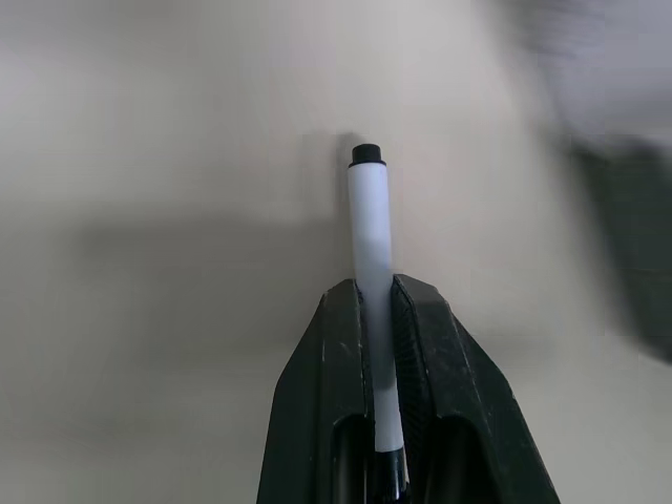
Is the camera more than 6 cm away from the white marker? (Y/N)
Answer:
Y
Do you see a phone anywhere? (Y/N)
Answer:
N
